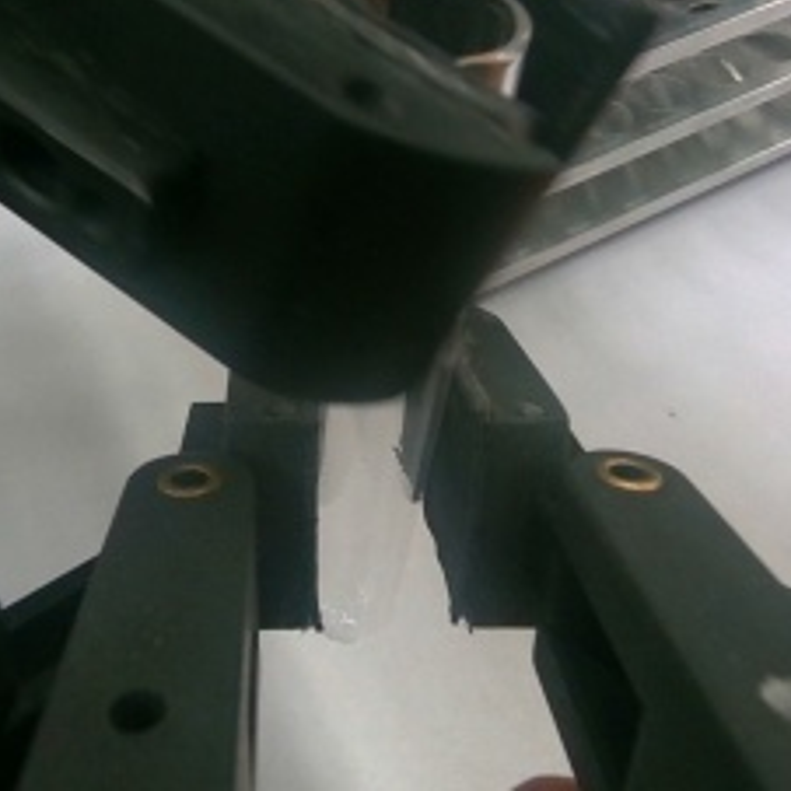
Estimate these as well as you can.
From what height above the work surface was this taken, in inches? It's 7.2 inches up.
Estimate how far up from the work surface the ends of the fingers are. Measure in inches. The drop is 3.6 inches.
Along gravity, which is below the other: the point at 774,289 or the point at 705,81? The point at 774,289 is lower.
